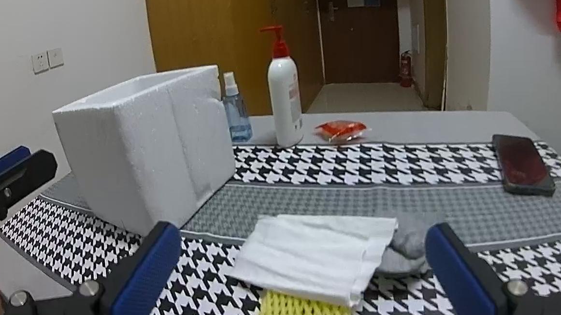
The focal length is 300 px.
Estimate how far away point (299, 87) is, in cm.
280.2
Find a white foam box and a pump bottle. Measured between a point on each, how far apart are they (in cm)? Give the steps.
White foam box: at (147, 149), depth ≈ 26.6 cm
Pump bottle: at (285, 96), depth ≈ 46.5 cm
Difference across the image ≈ 14.9 cm
Depth difference = 46.5 - 26.6 = 19.9 cm
Distance = sqrt(difference across the image^2 + depth difference^2) = sqrt(14.9^2 + 19.9^2) = 24.9 cm
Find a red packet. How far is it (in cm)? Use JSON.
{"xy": [340, 130], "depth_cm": 48.4}
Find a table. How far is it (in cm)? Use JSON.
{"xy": [423, 120], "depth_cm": 54.1}
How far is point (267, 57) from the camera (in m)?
1.949
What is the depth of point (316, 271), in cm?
20.5
